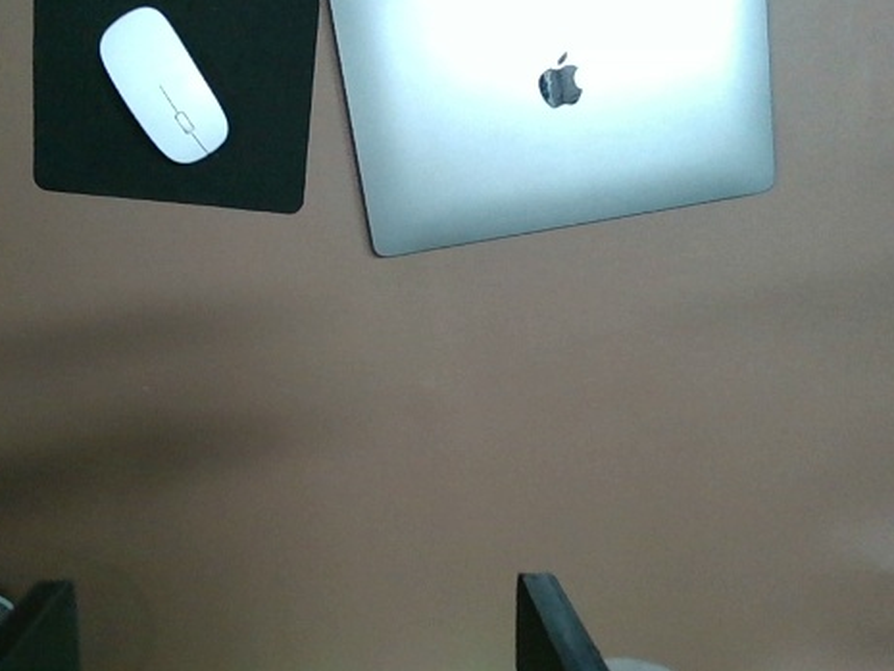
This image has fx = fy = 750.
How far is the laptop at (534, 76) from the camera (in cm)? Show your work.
Physical size ≈ 30.2 cm
Edge pixels: (348, 109), (765, 37)
Size in pixels = √((765 − 348)² + (109 − 37)²) = 423 px
Distance from the camera = focal length × physical size / size in pixels = 750 × 30.2 / 423 = 53.5 cm
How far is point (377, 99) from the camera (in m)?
0.540
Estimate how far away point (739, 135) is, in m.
0.543
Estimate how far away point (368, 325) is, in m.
0.586
